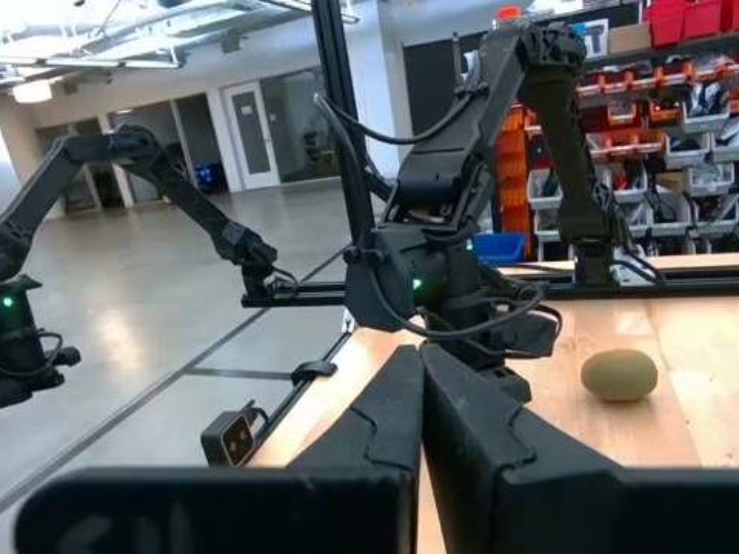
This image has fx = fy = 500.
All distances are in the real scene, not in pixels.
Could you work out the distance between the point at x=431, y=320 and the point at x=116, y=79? 5.97 meters
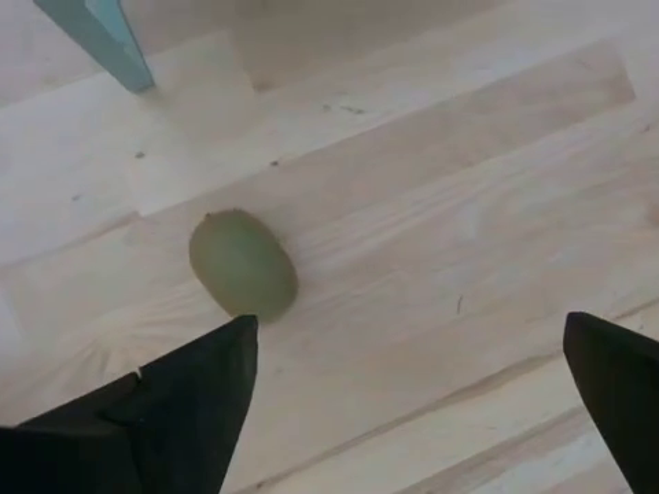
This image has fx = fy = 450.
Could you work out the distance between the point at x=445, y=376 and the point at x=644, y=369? 0.24 meters
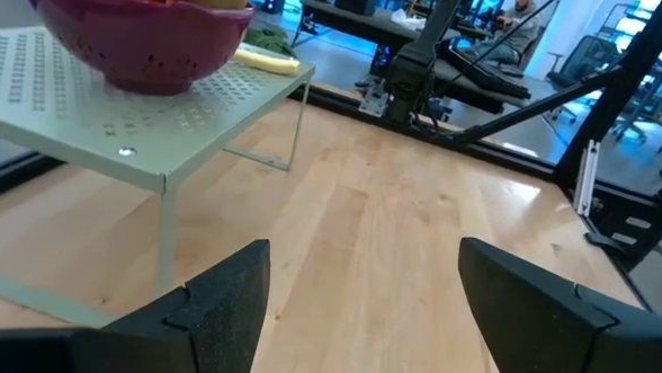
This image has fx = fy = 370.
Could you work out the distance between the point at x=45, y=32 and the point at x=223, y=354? 0.39 meters
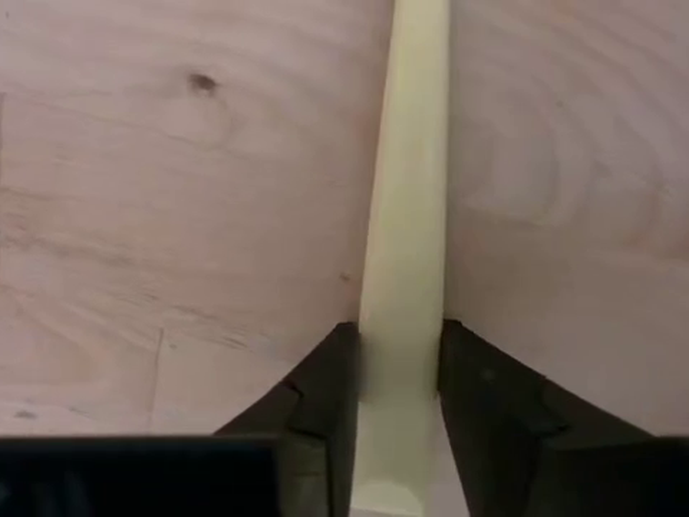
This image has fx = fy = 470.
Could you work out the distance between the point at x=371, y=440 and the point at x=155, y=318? 0.06 meters
